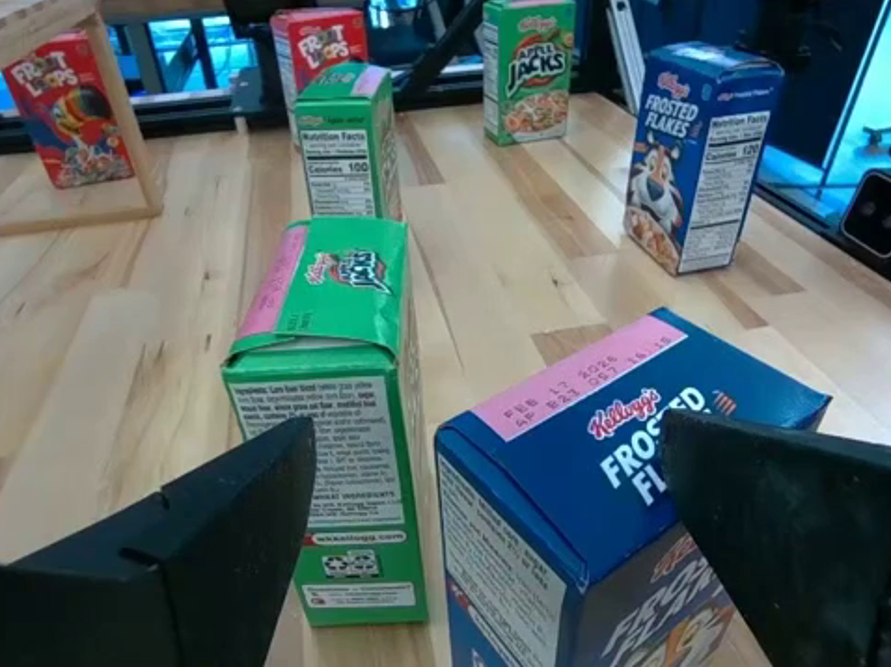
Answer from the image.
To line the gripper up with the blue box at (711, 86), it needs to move 14.1 cm right.
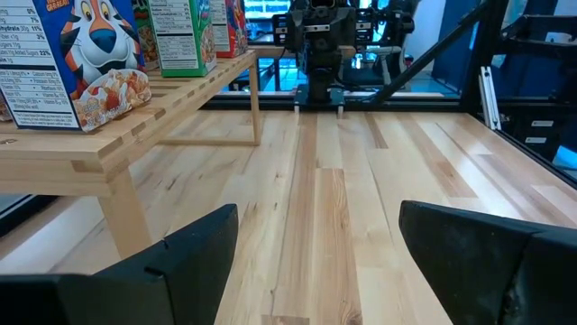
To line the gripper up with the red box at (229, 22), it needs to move 9.3 cm left.
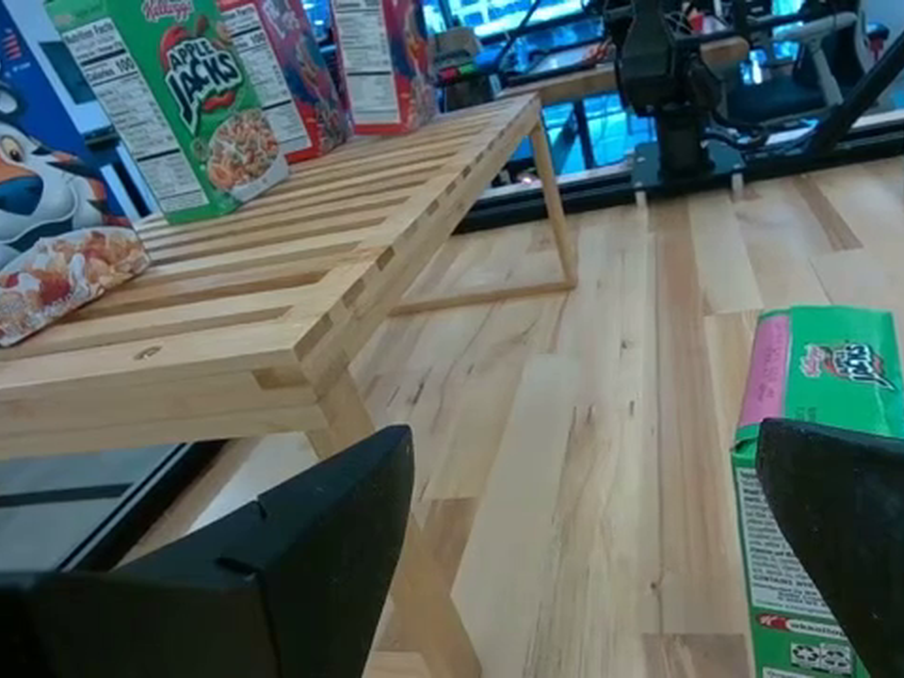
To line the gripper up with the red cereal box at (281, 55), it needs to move 19.0 cm left.
